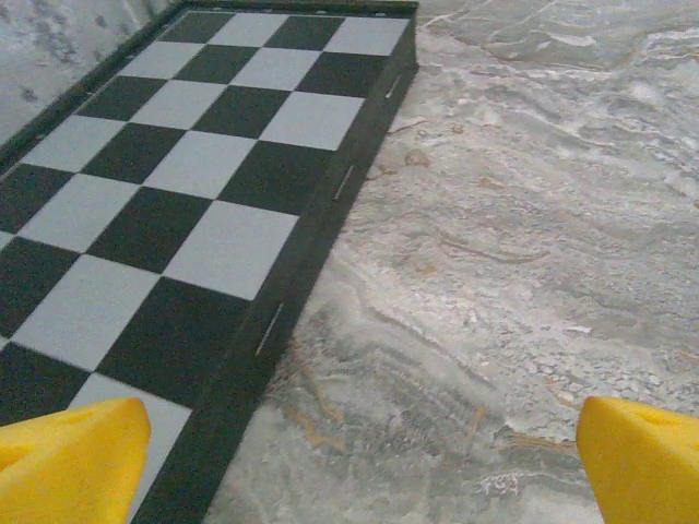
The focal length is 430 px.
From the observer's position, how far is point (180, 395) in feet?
0.433

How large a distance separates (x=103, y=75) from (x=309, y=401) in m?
0.234

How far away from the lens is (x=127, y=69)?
259 mm

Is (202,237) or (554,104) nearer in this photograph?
(202,237)

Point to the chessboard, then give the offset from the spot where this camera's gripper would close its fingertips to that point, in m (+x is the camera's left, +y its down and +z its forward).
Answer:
[164,186], offset (0.087, -0.069, 0.098)

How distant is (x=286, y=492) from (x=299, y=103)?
174 millimetres

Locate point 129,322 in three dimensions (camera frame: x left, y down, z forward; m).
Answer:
(0.079, 0.021, 0.150)

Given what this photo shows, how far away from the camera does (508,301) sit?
0.181 meters

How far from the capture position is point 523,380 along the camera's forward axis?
0.161 metres

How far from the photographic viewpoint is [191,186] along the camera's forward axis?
0.618ft

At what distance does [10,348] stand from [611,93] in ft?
1.051

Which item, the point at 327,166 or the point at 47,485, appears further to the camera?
the point at 327,166

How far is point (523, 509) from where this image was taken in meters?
0.137

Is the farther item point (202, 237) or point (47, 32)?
point (47, 32)

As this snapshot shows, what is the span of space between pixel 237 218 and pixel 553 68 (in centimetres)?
22.9

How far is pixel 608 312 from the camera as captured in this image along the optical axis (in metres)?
0.172

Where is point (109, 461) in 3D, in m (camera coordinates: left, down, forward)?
(0.047, 0.038, 0.081)

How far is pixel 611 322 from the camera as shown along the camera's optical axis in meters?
0.169
